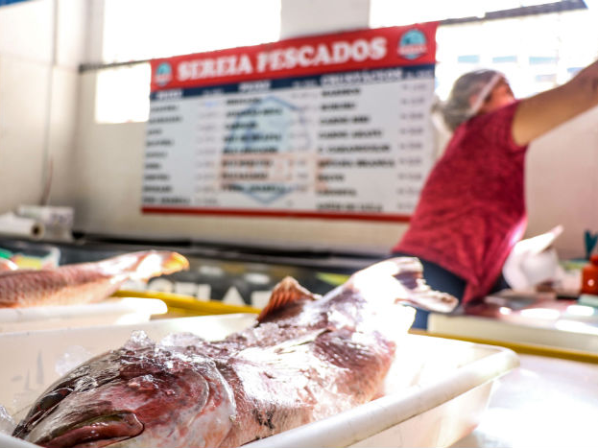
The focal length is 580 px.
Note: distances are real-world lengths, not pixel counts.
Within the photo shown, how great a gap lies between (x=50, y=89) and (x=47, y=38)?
42cm

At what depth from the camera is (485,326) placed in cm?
175

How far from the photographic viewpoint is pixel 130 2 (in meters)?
4.73

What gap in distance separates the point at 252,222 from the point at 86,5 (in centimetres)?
260

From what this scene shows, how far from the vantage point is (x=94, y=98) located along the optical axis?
4.94 m

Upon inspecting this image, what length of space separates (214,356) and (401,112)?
2921 millimetres

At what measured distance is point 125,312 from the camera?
128cm

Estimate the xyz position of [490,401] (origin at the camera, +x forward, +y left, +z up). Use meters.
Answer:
(0.93, -0.31, -0.28)

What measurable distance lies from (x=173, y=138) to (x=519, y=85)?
2.51 metres

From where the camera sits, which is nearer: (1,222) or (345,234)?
(345,234)

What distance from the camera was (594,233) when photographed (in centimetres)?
279

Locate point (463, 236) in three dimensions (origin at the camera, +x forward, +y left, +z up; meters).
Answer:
(2.78, -0.79, -0.06)

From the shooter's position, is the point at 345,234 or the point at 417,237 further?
the point at 345,234

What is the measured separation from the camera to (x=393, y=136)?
11.3ft

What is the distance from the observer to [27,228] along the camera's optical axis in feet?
13.8

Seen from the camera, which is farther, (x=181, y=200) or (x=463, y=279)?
(x=181, y=200)

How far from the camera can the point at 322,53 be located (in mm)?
3710

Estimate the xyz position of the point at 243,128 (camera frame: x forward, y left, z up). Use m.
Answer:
(4.08, 0.39, 0.67)

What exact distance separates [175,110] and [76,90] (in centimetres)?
124

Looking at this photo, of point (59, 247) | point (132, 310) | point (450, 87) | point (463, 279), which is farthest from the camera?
point (59, 247)

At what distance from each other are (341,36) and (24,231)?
2607mm

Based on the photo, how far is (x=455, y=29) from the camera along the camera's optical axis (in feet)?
10.6

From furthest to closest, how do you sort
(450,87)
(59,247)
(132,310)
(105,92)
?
1. (105,92)
2. (59,247)
3. (450,87)
4. (132,310)
